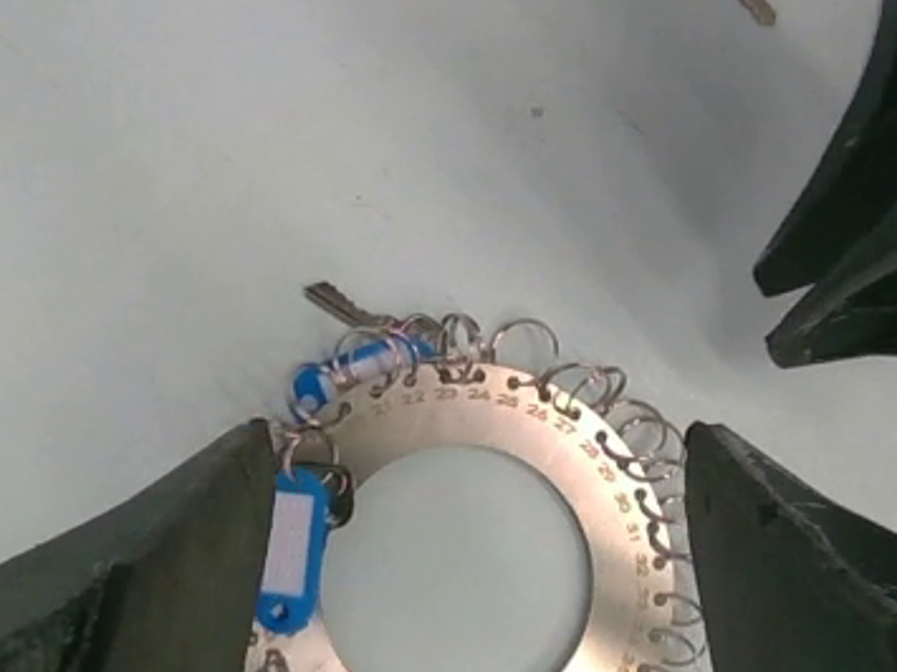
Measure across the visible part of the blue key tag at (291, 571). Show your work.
Real size ≈ 4.9 cm
Edge pixels: (281, 635), (308, 470)
Apparent size = √((308 - 281)² + (635 - 470)²) = 167 px
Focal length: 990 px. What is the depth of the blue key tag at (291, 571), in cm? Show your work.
Depth = focal length · real size / apparent size = 990 · 4.9 / 167 = 29.0 cm
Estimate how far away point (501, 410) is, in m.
0.323
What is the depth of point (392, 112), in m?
0.338
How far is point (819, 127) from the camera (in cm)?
36.1
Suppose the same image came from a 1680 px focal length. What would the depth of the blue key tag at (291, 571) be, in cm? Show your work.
Depth = focal length · real size / apparent size = 1680 · 4.9 / 167 = 49.3 cm
